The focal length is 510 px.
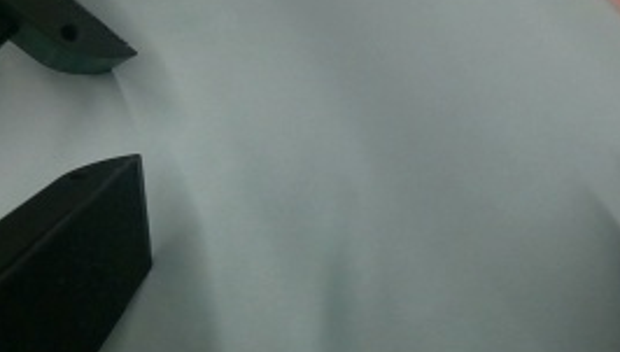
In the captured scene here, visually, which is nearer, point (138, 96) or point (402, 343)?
point (402, 343)

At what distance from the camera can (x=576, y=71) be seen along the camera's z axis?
0.311ft

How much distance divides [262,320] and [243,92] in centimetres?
4.2

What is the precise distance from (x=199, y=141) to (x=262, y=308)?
0.107ft

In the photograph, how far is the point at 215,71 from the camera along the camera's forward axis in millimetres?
100

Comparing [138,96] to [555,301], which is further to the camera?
[138,96]

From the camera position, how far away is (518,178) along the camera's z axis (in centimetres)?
8.7

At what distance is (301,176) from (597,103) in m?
0.057

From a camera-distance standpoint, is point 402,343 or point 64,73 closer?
point 402,343

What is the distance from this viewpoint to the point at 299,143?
0.305 ft

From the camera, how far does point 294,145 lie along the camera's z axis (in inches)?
3.65

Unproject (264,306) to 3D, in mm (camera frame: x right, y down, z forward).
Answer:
(-7, 20, 83)

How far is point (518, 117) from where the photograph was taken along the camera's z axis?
9.2cm

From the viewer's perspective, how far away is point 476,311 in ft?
0.262

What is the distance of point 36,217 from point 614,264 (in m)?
0.085

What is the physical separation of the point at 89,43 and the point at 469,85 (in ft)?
0.238

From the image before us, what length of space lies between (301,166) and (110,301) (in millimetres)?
37

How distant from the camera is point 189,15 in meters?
0.106

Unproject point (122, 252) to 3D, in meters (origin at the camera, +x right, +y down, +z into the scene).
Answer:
(-0.027, 0.011, 0.077)

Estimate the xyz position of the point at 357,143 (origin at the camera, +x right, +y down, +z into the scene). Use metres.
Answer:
(0.009, -0.006, 0.092)

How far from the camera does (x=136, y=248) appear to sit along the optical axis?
3.17 inches
